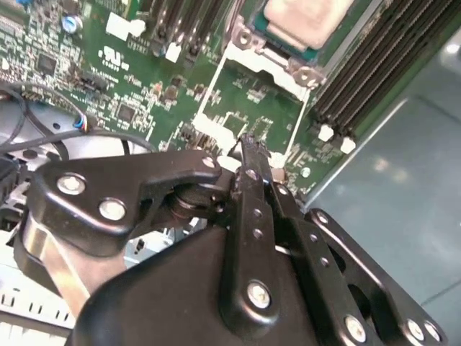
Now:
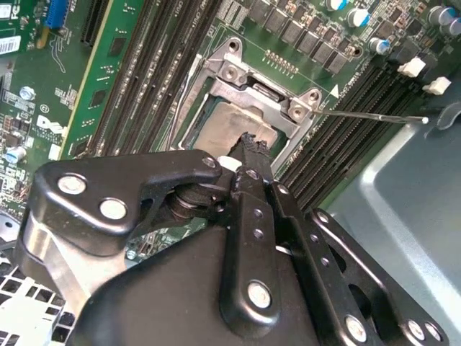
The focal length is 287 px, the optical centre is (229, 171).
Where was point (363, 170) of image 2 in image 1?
[443, 45]
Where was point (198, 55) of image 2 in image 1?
out of view
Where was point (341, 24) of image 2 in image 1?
out of view
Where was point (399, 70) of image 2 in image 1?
out of view
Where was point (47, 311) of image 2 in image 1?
hidden
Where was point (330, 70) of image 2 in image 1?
out of view
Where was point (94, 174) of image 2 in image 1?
on the gripper
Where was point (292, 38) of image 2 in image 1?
out of view
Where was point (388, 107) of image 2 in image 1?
out of view
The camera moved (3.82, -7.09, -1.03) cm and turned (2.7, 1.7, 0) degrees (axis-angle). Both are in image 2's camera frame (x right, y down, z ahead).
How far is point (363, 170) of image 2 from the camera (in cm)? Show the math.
In image 1: (443, 45)
Lens distortion: small
Without the rotation = (443, 45) rotated by (-2.7, -1.7, 0) degrees = (426, 63)
Shift in y = 63 − 170 = -107 px
Pixels from centre = 63 − 171 = -108 px
Depth = (focal length × move down − pixels from centre × move ahead) ÷ shift = (287 × (-7.09) − (-108) × (-1.03)) ÷ (-107) = (-2034.83 − 111.24) ÷ (-107) = -2146.07 ÷ (-107) = 20.1 cm
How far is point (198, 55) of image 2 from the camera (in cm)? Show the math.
In image 1: out of view, so can't triangulate
Estimated depth ≈ 15.7 cm
